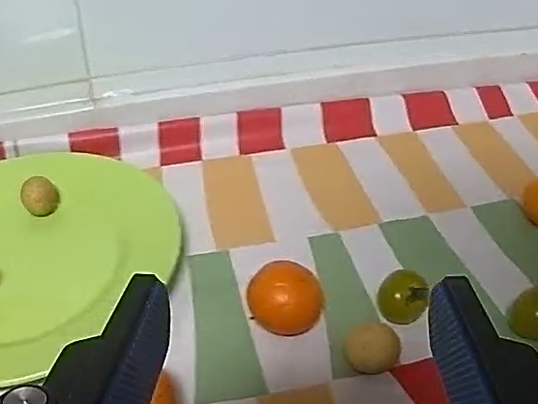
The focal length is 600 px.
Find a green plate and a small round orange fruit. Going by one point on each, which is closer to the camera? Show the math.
Green plate: at (61, 272), depth ≈ 34.1 cm
Small round orange fruit: at (282, 294), depth ≈ 29.2 cm
Depths: 29.2 < 34.1
Closer: small round orange fruit
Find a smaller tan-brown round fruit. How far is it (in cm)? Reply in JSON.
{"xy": [373, 347], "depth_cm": 27.6}
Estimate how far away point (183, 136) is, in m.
0.466
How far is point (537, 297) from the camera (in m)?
0.292
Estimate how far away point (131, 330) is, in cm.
9.4
